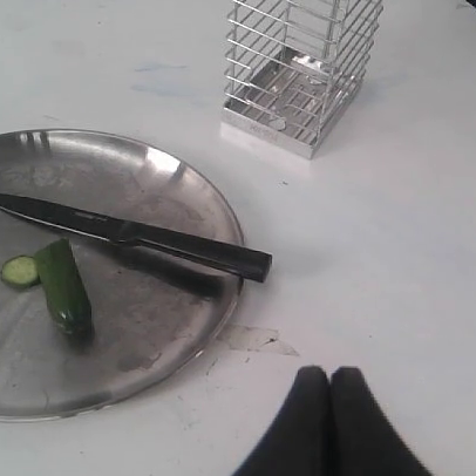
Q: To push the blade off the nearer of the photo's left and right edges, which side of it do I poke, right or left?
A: Right
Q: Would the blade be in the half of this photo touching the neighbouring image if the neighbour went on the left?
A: Yes
